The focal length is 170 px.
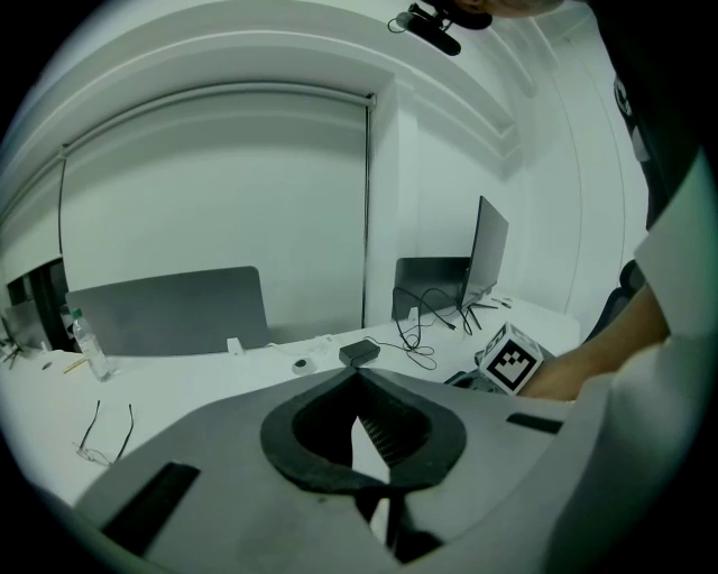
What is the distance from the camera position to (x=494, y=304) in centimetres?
80.5

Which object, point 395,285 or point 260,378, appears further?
point 395,285

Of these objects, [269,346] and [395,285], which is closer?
[269,346]

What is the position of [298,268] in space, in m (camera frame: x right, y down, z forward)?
(-0.246, -0.073, 0.695)

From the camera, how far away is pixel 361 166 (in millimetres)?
678

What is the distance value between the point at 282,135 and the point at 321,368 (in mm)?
850

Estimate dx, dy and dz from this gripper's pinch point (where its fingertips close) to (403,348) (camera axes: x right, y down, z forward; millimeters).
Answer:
(135, 139, 382)

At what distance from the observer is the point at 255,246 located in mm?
601

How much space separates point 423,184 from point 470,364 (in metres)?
0.684

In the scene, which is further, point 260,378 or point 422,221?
point 422,221

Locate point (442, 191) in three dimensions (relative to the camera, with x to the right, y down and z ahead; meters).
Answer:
(0.390, -0.432, 0.662)

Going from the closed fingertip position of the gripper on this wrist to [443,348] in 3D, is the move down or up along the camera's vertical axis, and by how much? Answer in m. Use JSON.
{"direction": "down", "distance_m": 0.146}

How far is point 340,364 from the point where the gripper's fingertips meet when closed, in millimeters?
325

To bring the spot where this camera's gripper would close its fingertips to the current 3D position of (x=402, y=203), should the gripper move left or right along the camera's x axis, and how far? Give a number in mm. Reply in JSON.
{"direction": "right", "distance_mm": 158}

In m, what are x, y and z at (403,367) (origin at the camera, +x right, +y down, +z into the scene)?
(0.123, 0.217, 0.414)

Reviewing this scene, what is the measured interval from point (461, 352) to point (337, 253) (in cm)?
61.7

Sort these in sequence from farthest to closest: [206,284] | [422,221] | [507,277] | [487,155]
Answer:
[507,277] → [487,155] → [422,221] → [206,284]

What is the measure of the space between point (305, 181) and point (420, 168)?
47.1 centimetres

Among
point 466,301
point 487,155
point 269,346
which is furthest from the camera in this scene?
point 487,155

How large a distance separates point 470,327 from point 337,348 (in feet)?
1.706

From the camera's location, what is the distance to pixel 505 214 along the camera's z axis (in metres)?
0.942

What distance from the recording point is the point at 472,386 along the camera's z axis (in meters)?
0.203

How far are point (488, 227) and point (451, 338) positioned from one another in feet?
1.345

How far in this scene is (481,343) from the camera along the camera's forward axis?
490mm

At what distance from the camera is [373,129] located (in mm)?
623

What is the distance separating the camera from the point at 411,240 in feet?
2.051

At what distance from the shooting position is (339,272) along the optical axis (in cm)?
77.5
